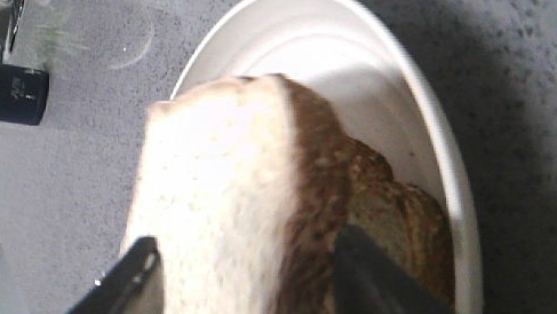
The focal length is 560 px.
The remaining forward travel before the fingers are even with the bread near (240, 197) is 4.2 cm.
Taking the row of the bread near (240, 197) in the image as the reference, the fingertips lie below it.
